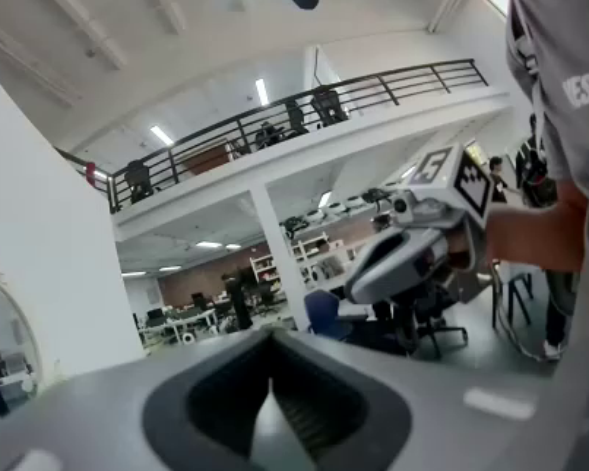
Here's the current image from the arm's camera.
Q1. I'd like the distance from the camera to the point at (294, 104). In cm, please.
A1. About 322.2 cm.

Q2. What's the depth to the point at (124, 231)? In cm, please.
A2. The depth is 274.9 cm.

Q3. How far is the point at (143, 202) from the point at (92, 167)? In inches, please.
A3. Roughly 43.0 in.

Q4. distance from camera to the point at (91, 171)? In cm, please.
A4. Around 245.4 cm.

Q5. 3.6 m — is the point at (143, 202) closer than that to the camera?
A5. Yep

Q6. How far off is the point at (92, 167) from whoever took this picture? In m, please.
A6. Estimated at 2.460 m.

